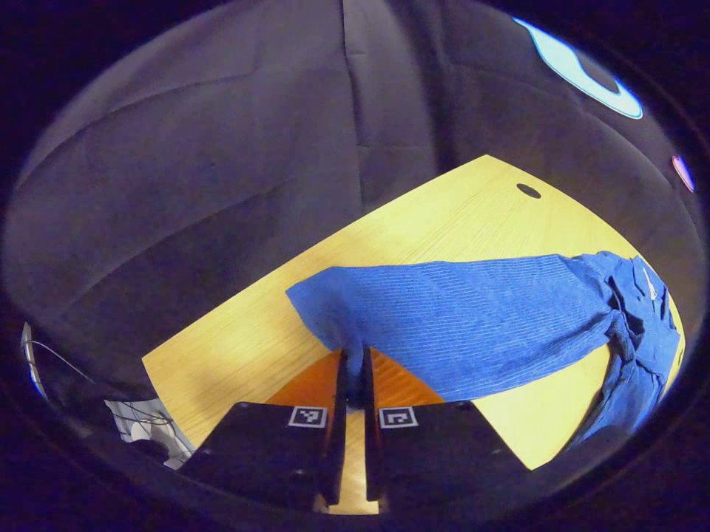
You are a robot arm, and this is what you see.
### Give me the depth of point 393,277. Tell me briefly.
Looks like 19.1cm.

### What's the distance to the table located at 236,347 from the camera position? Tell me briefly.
That's 14.6cm.

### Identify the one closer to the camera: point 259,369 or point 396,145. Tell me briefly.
Should be point 259,369.

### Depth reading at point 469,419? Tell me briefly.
I'd say 5.9cm.

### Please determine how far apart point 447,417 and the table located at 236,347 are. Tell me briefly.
Just about 14.5cm.

